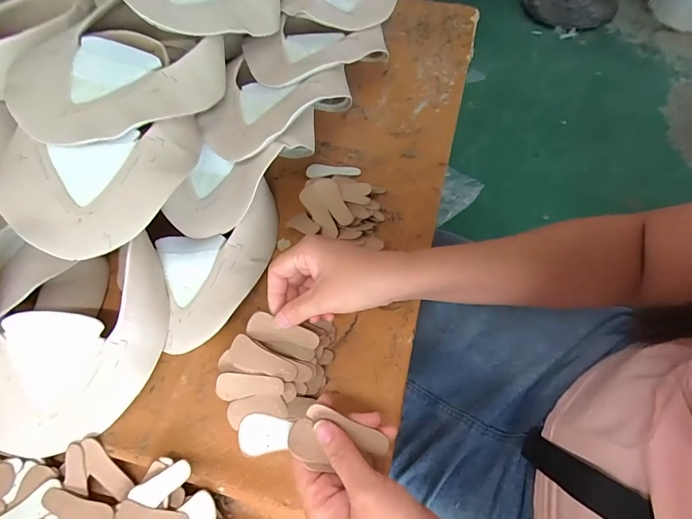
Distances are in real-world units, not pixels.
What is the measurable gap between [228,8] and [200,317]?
0.297 meters

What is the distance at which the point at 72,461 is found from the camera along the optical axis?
1.018 feet

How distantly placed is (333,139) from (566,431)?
0.374 metres

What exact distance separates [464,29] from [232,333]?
1.703 feet

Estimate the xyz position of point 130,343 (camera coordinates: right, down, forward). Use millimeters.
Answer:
(-183, 71, 321)

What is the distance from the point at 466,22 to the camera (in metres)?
0.549

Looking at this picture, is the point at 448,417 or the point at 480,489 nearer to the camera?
the point at 480,489

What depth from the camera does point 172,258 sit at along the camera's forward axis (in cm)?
36.7

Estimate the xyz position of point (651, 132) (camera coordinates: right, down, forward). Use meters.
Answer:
(1.075, -0.447, 1.333)

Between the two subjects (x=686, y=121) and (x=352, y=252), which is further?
(x=686, y=121)

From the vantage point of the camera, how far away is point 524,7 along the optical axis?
5.418 ft

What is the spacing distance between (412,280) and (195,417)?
215 millimetres

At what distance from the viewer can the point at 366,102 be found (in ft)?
1.593

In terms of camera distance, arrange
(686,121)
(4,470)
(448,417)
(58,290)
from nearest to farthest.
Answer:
1. (4,470)
2. (58,290)
3. (448,417)
4. (686,121)

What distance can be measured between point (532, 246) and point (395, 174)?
0.572 feet

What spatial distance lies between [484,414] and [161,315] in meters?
0.332

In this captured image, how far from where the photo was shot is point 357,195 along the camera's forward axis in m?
0.377

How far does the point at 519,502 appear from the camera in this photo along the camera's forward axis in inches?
13.38

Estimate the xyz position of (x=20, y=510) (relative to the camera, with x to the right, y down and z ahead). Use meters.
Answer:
(-0.254, 0.196, 0.296)

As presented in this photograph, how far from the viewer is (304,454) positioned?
0.796 feet

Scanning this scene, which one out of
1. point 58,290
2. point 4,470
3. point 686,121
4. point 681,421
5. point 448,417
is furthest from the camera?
point 686,121

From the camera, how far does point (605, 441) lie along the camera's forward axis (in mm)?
272

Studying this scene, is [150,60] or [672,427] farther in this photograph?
[150,60]
